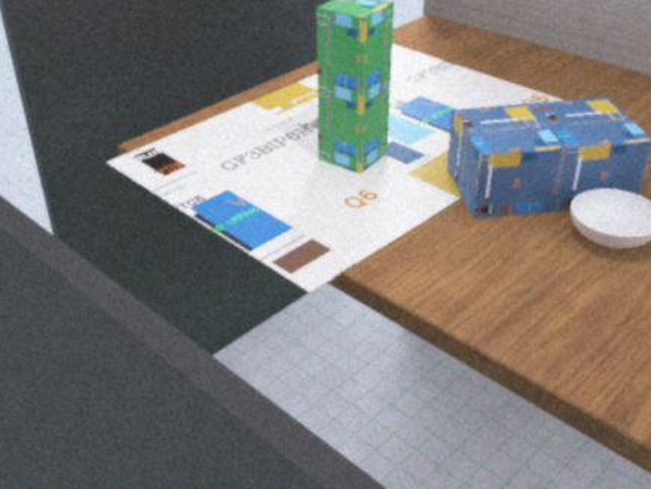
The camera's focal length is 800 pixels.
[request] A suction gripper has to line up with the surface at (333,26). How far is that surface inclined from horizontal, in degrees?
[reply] 90
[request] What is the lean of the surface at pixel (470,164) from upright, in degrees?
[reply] 0
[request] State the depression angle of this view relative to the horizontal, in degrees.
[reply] 36
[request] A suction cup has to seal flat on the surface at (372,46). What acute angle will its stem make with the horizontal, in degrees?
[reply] 0
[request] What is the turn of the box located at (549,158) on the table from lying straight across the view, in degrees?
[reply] 9
